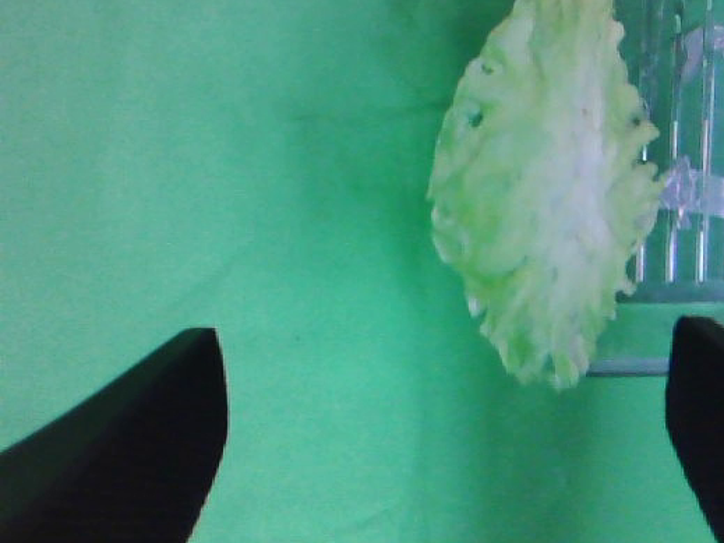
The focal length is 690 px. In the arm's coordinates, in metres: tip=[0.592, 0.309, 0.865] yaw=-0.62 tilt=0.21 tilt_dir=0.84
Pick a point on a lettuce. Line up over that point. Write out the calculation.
Lettuce: at (551, 184)
Where the gripper would land: (428, 220)
Error right in the image ≈ 0.032 m
Error up in the image ≈ 0.023 m
Image right, in the arm's axes = (cos(yaw), sin(yaw)) = (cos(-0.62), sin(-0.62)) = (0.814, -0.581)
Image up, in the arm's axes = (-sin(yaw), cos(yaw)) = (0.581, 0.814)
Move = error right × image right + error up × image up = 0.032 × (0.814, -0.581) + 0.023 × (0.581, 0.814) = (0.039, 0.000) m
New position = tip + move = (0.592, 0.309) + (0.039, 0.000) = (0.631, 0.309) m
Length of the move = √(0.039² + 0.000²) = 0.039 m
Lined up already (within 0.02 m)? 0.039 ≥ 0.02, so no
